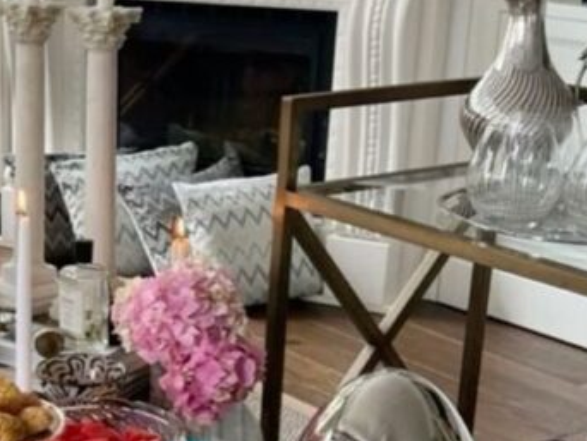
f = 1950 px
The white candlestick holder near (30,134) sits 3.14 m from the camera.
The real-world length of the white candlestick holder near (30,134) comes to approximately 0.49 m.
